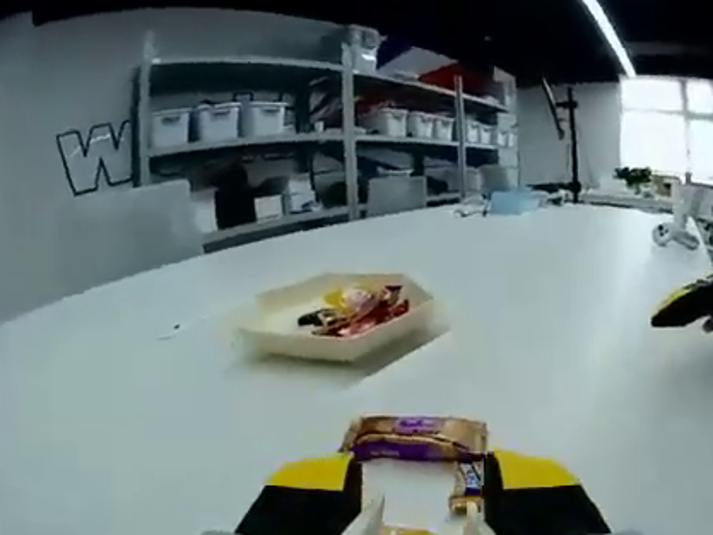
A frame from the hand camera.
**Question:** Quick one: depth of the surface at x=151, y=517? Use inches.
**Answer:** Close to 6.0 in.

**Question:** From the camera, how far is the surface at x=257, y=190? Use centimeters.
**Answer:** About 264.2 cm.

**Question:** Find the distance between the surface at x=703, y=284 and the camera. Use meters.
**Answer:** That's 0.186 m.

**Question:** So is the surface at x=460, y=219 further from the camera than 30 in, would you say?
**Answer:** Yes

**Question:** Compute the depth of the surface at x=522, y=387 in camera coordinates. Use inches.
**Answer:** Around 9.7 in.

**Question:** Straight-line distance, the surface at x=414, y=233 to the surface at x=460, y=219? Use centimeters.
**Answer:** My estimate is 27.9 cm.

